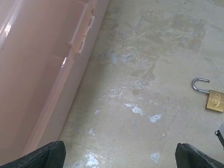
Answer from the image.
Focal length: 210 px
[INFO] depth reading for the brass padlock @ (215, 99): 0.373 metres
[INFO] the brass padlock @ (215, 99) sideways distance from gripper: Right: 0.163 metres
